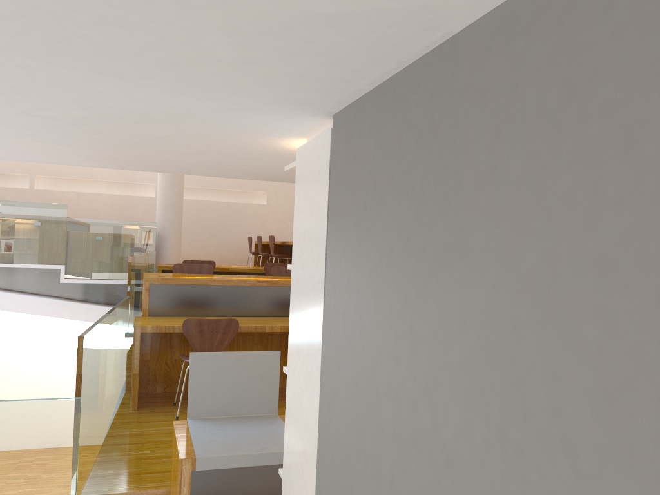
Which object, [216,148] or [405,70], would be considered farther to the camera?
[216,148]

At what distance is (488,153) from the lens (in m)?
0.78

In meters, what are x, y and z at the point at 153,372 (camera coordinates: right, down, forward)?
(-1.41, 1.00, 4.57)

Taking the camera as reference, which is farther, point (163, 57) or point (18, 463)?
point (18, 463)

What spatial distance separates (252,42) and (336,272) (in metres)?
0.60

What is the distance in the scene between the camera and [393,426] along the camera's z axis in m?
1.03

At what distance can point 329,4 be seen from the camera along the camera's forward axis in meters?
0.79

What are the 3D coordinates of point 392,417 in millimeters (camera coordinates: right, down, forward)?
(114, 309, 1035)

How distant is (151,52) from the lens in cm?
103

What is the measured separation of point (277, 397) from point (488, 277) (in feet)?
7.74

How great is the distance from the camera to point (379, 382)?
3.61 feet

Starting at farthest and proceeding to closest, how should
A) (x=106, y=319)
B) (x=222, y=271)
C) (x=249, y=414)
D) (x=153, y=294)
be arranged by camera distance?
(x=222, y=271) → (x=153, y=294) → (x=106, y=319) → (x=249, y=414)

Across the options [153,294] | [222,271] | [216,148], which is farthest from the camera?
[222,271]

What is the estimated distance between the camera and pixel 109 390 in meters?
3.58

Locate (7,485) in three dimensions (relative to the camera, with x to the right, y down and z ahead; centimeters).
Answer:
(-140, 104, 248)

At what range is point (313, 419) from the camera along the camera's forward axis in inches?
59.2

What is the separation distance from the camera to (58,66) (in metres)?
1.13

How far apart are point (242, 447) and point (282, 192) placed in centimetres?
966

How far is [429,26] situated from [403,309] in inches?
18.4

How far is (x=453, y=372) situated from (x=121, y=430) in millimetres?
3319

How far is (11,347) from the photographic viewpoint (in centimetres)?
1037

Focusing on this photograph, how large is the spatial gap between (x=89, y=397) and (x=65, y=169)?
29.2ft
